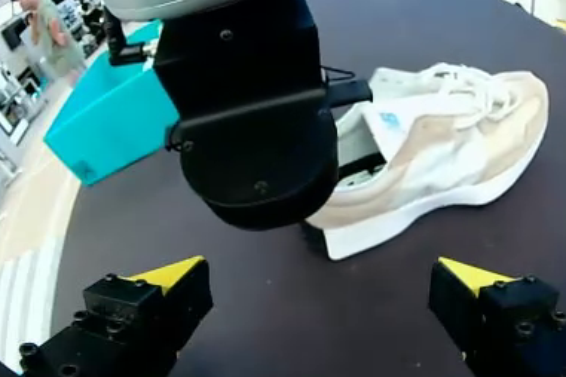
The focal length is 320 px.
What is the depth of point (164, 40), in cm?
11.3
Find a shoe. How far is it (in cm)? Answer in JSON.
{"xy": [444, 152], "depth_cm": 23.5}
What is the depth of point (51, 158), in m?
2.47
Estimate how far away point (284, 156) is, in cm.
11.9
